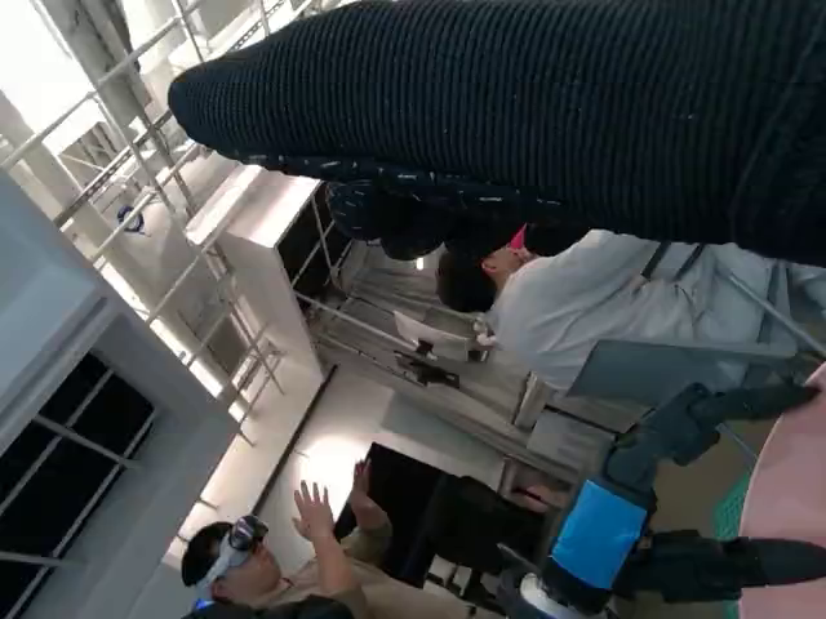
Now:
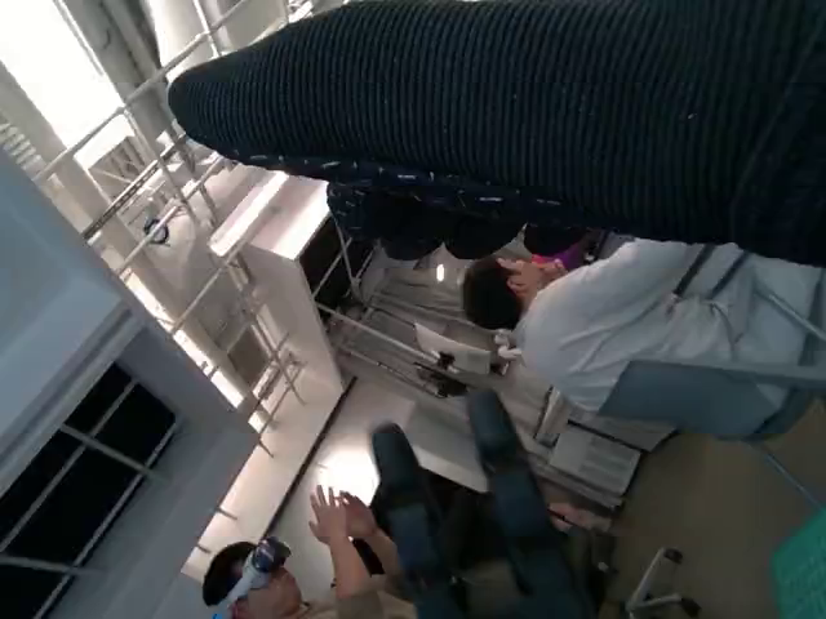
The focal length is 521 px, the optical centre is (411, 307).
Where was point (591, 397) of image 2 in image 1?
[561, 377]
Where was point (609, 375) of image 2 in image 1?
[578, 355]
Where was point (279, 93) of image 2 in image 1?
on the gripper
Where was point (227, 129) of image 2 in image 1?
on the gripper
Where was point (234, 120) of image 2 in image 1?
on the gripper
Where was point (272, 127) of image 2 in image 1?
on the gripper
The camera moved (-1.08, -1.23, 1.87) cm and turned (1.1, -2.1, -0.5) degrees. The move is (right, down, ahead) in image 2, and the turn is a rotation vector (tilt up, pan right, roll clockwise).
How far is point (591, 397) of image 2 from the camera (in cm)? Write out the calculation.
In image 1: (561, 377)
Lens distortion: small
Without the rotation = (561, 377) rotated by (-1.1, 2.1, 0.5) degrees = (582, 389)
Parallax in x = 582 − 591 = -9 px, too small to triangulate
Depth by eye ≈ 110.0 cm
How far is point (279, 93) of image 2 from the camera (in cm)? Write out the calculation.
In image 1: it moves with the camera, so can't triangulate
Depth by eye ≈ 7.6 cm
